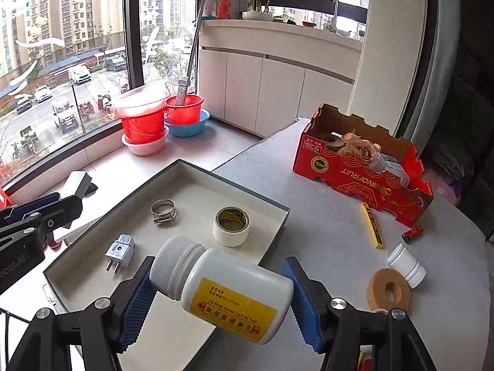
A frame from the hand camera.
Q: What's the depth of the red cardboard fruit carton in this frame? Use a full sentence.
A: From the lens, the red cardboard fruit carton is about 33.2 cm away.
Q: Estimate the metal hose clamp's real width, not how big it looks in the image. Tell me briefly.
A: Measured across, the metal hose clamp comes to 3.6 cm.
Q: the small white two-pin plug or the grey speckled tabletop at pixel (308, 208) nearer to camera
Use a full sentence.
A: Between the small white two-pin plug and the grey speckled tabletop, the one that comes first in depth is the small white two-pin plug.
Q: Give an estimate of the distance between the small white two-pin plug at pixel (119, 251) and the metal hose clamp at pixel (164, 210). Use a full sentence.
A: The distance from the small white two-pin plug to the metal hose clamp is 9.5 cm.
Q: What's the range from the camera to the metal hose clamp? Use a full sentence.
A: In this image, the depth of the metal hose clamp is roughly 31.9 cm.
